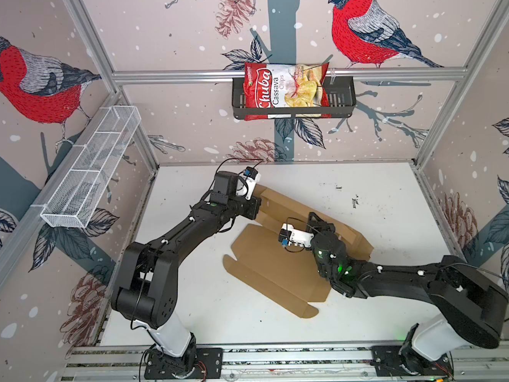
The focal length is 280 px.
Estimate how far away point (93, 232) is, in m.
0.875
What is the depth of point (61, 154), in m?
0.749
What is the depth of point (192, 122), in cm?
112.4
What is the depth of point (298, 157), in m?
1.254
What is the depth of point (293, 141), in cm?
120.2
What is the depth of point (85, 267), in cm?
83.1
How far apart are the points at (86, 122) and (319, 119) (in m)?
0.808
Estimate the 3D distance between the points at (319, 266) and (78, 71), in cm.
88.2
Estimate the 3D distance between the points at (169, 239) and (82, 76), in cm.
65.5
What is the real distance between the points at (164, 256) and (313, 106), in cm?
64.5
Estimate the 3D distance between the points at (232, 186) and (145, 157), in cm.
66.4
